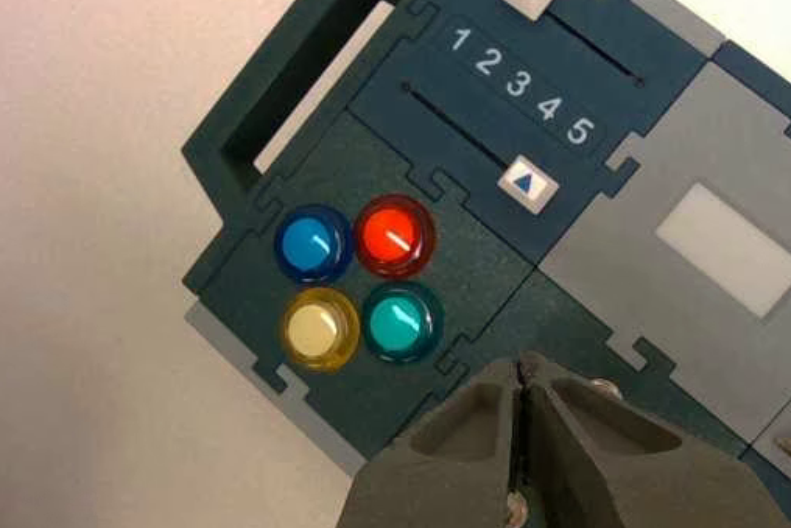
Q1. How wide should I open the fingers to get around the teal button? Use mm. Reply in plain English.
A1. Measured across, the teal button comes to 30 mm.

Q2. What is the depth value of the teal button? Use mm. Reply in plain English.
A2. From the viewpoint of this photo, the teal button is 251 mm away.

